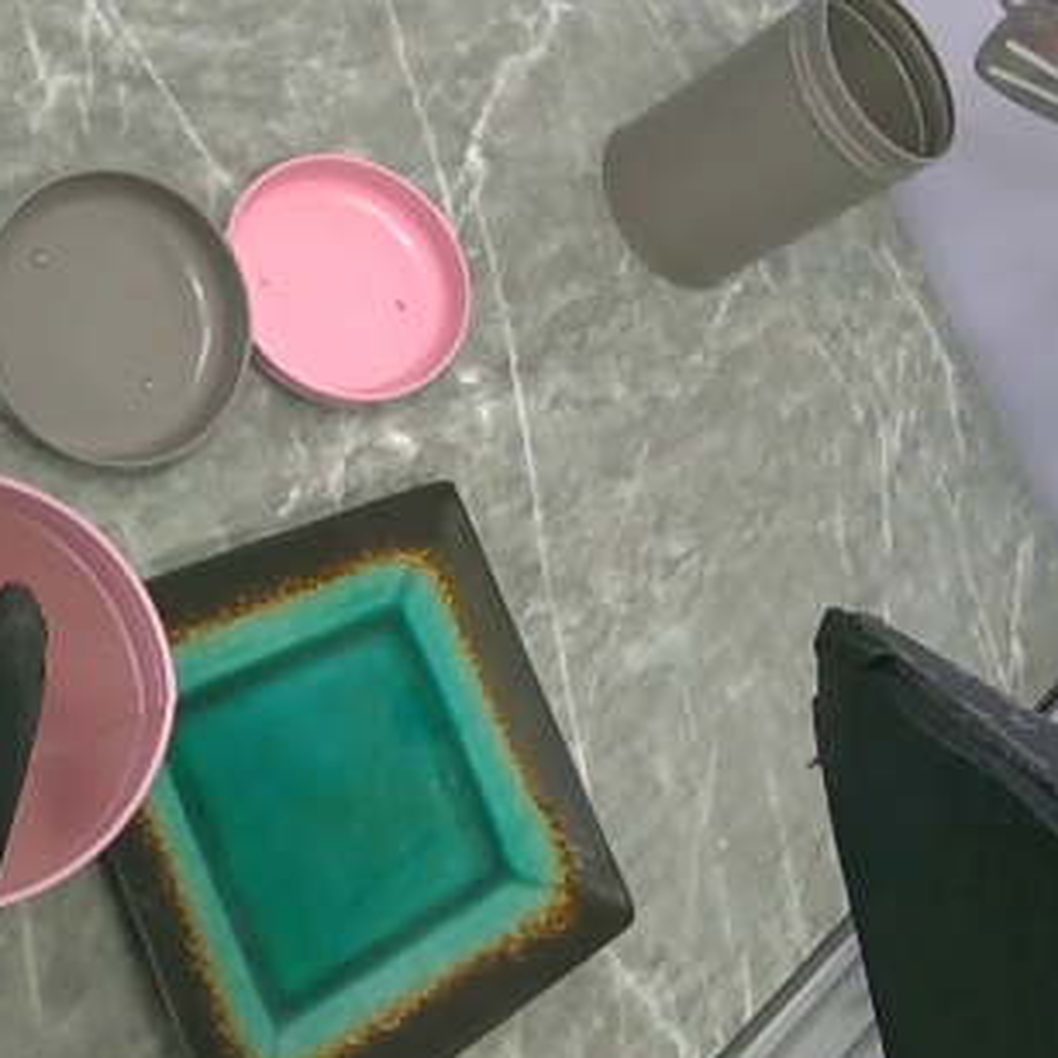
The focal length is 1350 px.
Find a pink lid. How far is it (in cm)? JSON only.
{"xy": [349, 256], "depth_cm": 61.0}
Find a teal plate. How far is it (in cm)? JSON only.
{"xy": [363, 863], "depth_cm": 52.0}
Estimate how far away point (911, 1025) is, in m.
0.116
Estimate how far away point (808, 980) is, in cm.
66.0
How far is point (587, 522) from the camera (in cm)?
66.3
